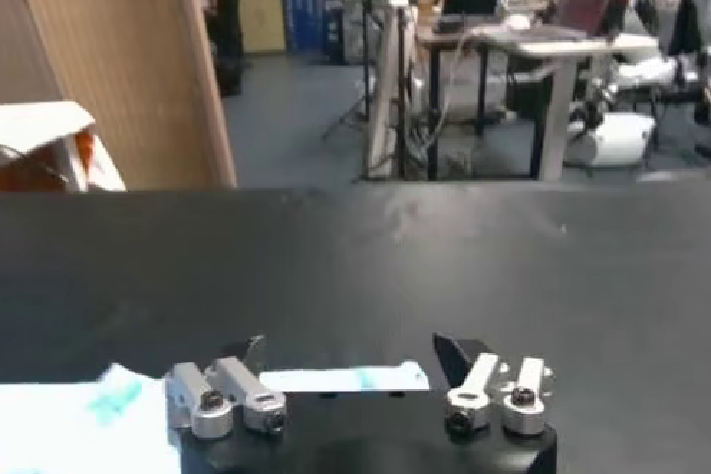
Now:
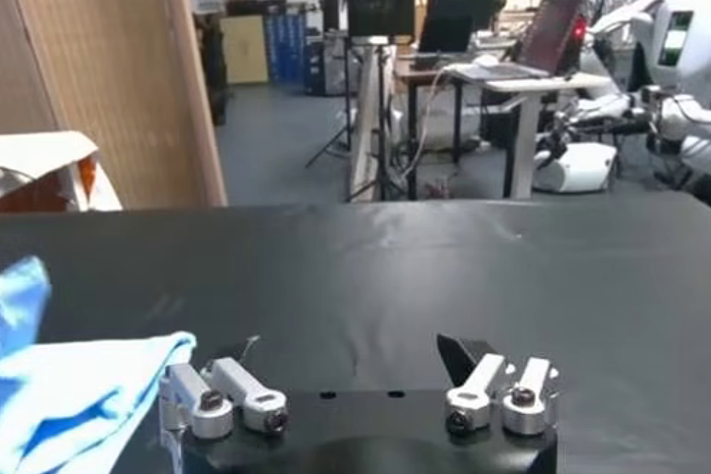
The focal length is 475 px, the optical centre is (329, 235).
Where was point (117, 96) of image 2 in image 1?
[121, 65]
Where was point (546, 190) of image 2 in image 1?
[577, 164]
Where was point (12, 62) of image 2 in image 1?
[11, 29]
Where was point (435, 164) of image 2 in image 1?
[458, 136]
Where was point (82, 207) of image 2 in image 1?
[81, 185]
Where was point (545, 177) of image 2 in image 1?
[575, 151]
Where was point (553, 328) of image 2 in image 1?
[615, 360]
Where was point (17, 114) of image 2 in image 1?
[20, 84]
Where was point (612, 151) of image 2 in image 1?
[650, 122]
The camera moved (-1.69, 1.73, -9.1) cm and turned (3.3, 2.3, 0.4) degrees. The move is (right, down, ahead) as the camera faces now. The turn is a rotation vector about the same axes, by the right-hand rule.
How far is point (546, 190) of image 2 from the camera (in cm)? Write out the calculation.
Same point in image 1: (577, 164)
Lens distortion: small
Corrected for the turn = (577, 164) rotated by (-3.3, -2.3, -0.4) degrees = (551, 191)
Shift in x = 551 - 546 = 5 px, too small to triangulate
Depth by eye ≈ 268.1 cm
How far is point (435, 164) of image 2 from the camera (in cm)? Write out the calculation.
Same point in image 1: (458, 136)
Lens distortion: small
Corrected for the turn = (458, 136) rotated by (-3.3, -2.3, -0.4) degrees = (436, 164)
Shift in x = 436 - 435 = 1 px, too small to triangulate
Depth by eye ≈ 342.8 cm
